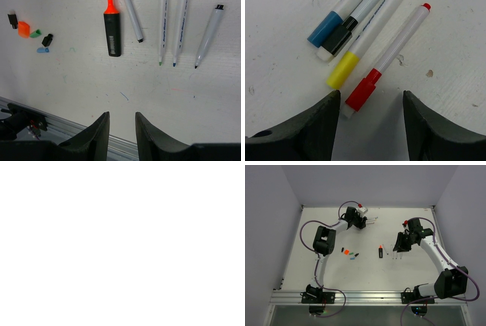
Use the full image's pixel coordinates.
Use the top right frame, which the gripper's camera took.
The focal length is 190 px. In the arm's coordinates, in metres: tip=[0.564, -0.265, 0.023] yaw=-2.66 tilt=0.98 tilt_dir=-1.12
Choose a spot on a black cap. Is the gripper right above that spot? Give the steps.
Black cap: pixel (341, 38)
Where the gripper would land: (374, 94)
Gap right in the picture ≈ -0.026 m
Gap up in the picture ≈ 0.042 m
Picture right, in the arm's axes = (cos(yaw), sin(yaw)) = (cos(-2.66), sin(-2.66)) = (-0.886, -0.463)
Picture up, in the arm's axes = (-sin(yaw), cos(yaw)) = (0.463, -0.886)
Move = gap right · picture right + gap up · picture up = -0.026 · (-0.886, -0.463) + 0.042 · (0.463, -0.886) = (0.042, -0.025) m
New position = tip + move = (0.564, -0.265) + (0.042, -0.025) = (0.606, -0.290) m
Distance to move = √(0.042² + (-0.025)²) = 0.049 m
Lined up (within 0.02 m)? 0.049 ≥ 0.02, so no
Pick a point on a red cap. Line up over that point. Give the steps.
Red cap: pixel (362, 90)
Where the gripper would land: (374, 94)
Gap right in the picture ≈ -0.009 m
Gap up in the picture ≈ 0.002 m
Picture right, in the arm's axes = (cos(yaw), sin(yaw)) = (cos(-2.66), sin(-2.66)) = (-0.886, -0.463)
Picture up, in the arm's axes = (-sin(yaw), cos(yaw)) = (0.463, -0.886)
Move = gap right · picture right + gap up · picture up = -0.009 · (-0.886, -0.463) + 0.002 · (0.463, -0.886) = (0.009, 0.002) m
New position = tip + move = (0.564, -0.265) + (0.009, 0.002) = (0.573, -0.263) m
Distance to move = √(0.009² + 0.002²) = 0.009 m
Lined up before the move (within 0.02 m)? 0.009 < 0.02, so yes
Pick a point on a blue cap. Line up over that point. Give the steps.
Blue cap: pixel (323, 29)
Where the gripper would land: (374, 94)
Gap right in the picture ≈ -0.040 m
Gap up in the picture ≈ 0.049 m
Picture right, in the arm's axes = (cos(yaw), sin(yaw)) = (cos(-2.66), sin(-2.66)) = (-0.886, -0.463)
Picture up, in the arm's axes = (-sin(yaw), cos(yaw)) = (0.463, -0.886)
Move = gap right · picture right + gap up · picture up = -0.040 · (-0.886, -0.463) + 0.049 · (0.463, -0.886) = (0.058, -0.025) m
New position = tip + move = (0.564, -0.265) + (0.058, -0.025) = (0.622, -0.290) m
Distance to move = √(0.058² + (-0.025)²) = 0.063 m
Lined up before the move (within 0.02 m)? 0.063 ≥ 0.02, so no
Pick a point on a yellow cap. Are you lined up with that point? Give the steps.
Yellow cap: pixel (343, 69)
Where the gripper would land: (374, 94)
Gap right in the picture ≈ -0.024 m
Gap up in the picture ≈ 0.018 m
Picture right, in the arm's axes = (cos(yaw), sin(yaw)) = (cos(-2.66), sin(-2.66)) = (-0.886, -0.463)
Picture up, in the arm's axes = (-sin(yaw), cos(yaw)) = (0.463, -0.886)
Move = gap right · picture right + gap up · picture up = -0.024 · (-0.886, -0.463) + 0.018 · (0.463, -0.886) = (0.030, -0.005) m
New position = tip + move = (0.564, -0.265) + (0.030, -0.005) = (0.594, -0.270) m
Distance to move = √(0.030² + (-0.005)²) = 0.030 m
Lined up (within 0.02 m)? 0.030 ≥ 0.02, so no
